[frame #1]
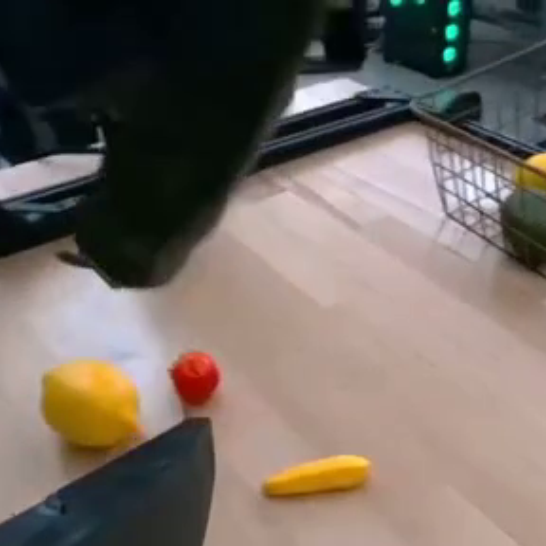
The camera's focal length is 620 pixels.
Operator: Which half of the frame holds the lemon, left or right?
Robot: Left.
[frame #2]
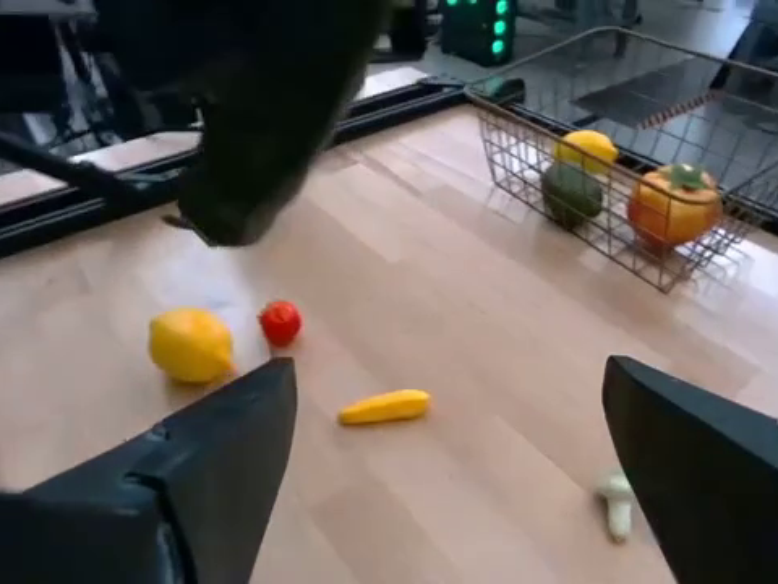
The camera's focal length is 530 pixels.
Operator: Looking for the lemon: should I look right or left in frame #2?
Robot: Left.
